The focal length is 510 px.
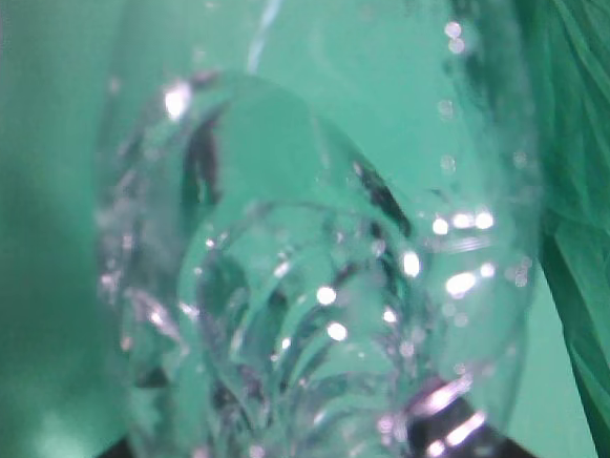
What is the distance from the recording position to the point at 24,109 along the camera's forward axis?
168 mm

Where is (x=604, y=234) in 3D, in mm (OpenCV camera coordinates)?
(208, 4, 357)

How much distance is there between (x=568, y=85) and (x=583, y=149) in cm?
4.6

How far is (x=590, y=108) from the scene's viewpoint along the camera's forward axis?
0.35 m

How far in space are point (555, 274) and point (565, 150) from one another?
0.09m

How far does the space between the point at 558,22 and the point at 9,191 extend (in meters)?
0.35

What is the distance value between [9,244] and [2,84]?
52 millimetres

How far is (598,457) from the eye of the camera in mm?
385

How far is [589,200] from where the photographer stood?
1.180ft

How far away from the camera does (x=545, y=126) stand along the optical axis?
37.2 centimetres

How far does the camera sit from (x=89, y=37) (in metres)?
0.19

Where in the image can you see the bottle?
[314,279]

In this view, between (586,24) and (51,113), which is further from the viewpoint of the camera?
(586,24)

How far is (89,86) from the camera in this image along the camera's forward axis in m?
0.19

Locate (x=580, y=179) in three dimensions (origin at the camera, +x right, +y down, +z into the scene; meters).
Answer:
(0.195, -0.035, 0.362)

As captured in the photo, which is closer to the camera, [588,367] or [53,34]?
[53,34]

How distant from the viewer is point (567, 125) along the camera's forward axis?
36.4cm

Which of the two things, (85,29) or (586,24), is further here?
(586,24)
